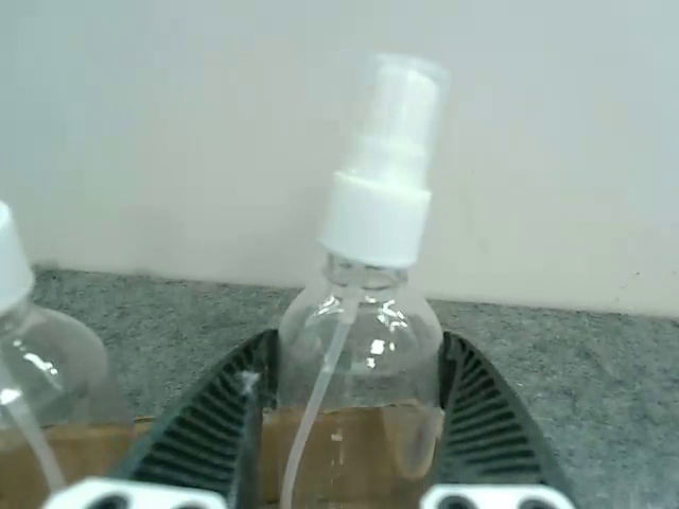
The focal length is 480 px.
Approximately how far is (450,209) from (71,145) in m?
0.210

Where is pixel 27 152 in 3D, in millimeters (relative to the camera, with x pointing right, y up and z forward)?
(-183, 58, 270)

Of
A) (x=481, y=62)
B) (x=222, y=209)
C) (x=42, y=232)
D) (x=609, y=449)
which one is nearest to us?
(x=609, y=449)

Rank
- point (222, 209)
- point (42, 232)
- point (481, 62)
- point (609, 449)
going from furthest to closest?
point (42, 232) → point (222, 209) → point (481, 62) → point (609, 449)

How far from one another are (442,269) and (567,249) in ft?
0.214

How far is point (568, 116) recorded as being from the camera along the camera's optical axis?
0.220m

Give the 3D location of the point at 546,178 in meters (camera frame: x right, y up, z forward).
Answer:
(0.096, 0.038, 0.236)

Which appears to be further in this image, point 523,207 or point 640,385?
point 523,207

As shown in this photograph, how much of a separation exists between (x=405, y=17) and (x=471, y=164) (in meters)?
0.075

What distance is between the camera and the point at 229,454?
3.45 inches

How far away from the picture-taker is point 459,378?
105 millimetres

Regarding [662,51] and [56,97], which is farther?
[56,97]

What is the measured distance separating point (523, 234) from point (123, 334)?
21.6 centimetres

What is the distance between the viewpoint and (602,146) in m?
0.225

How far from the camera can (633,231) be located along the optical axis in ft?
0.797

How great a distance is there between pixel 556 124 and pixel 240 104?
0.152 metres

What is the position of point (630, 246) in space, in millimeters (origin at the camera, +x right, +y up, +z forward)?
(144, 4, 247)

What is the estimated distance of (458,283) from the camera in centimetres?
27.2

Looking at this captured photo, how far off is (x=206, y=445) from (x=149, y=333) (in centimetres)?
18.3

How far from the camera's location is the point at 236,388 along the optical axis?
0.101m

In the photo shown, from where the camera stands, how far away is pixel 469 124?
0.748 feet

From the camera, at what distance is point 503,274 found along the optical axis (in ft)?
0.870

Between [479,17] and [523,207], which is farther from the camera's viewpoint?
[523,207]
